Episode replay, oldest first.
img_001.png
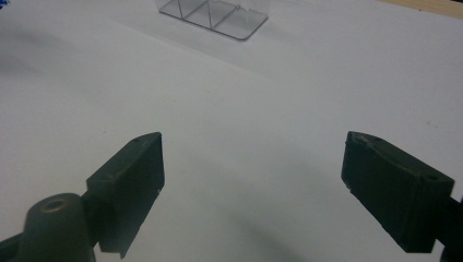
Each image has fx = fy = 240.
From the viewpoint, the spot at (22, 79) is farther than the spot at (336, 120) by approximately 43 millimeters.
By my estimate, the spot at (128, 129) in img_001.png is 191 millimeters from the camera.
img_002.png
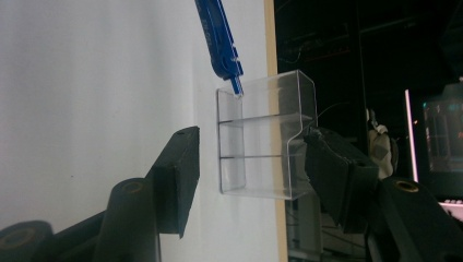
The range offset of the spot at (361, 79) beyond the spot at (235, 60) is 994 millimeters.
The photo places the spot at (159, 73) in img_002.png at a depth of 217 millimeters.
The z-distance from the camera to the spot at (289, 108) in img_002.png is 234 millimeters.
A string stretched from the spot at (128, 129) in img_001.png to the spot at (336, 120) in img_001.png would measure 167 millimeters.
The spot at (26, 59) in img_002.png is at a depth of 136 millimeters.
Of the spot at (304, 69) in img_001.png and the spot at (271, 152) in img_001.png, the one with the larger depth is the spot at (304, 69) in img_001.png.
